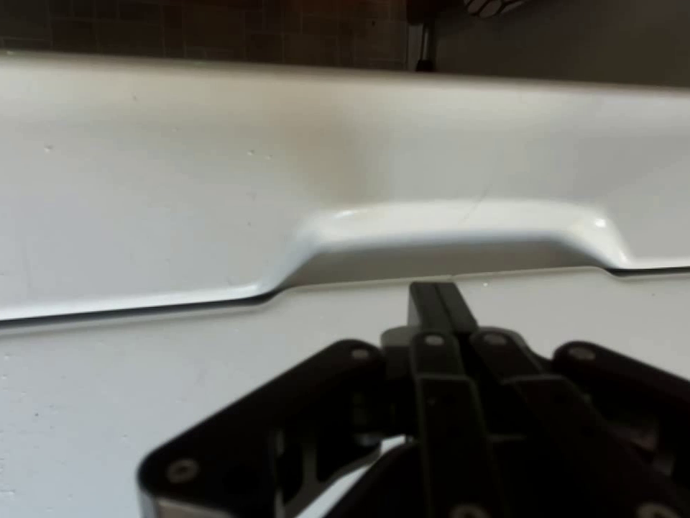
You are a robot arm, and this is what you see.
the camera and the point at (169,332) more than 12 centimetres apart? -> Yes
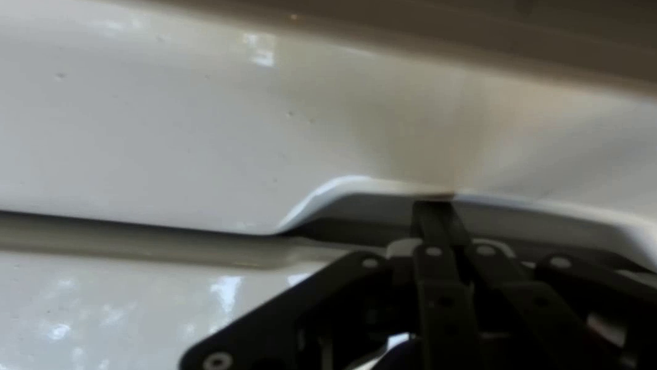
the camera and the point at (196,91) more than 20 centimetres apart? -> No
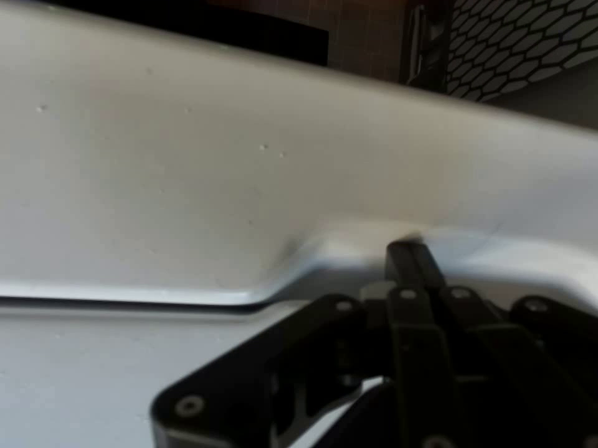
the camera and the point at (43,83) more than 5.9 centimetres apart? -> Yes
